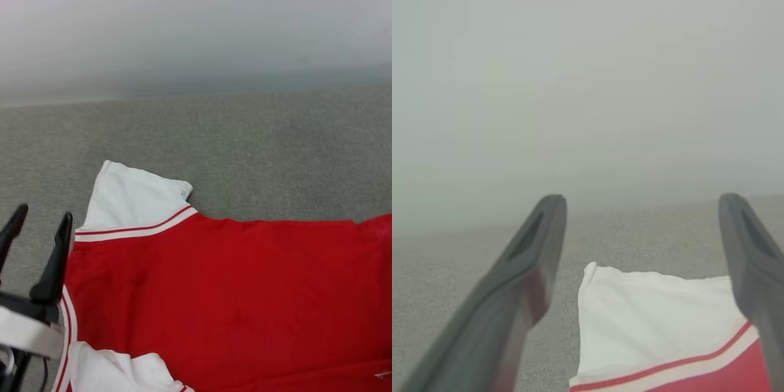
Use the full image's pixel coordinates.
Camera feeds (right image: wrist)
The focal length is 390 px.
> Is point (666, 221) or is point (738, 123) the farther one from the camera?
Point (738, 123)
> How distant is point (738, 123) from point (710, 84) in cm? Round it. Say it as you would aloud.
Ten centimetres
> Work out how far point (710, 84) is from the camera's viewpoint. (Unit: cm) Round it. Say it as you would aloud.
Sixty centimetres
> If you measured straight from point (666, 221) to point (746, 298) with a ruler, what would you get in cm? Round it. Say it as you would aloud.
Thirty-seven centimetres
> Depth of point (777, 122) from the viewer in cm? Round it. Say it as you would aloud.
Sixty-five centimetres
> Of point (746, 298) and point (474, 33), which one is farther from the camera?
Point (474, 33)
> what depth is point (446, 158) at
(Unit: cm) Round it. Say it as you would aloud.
Fifty-nine centimetres
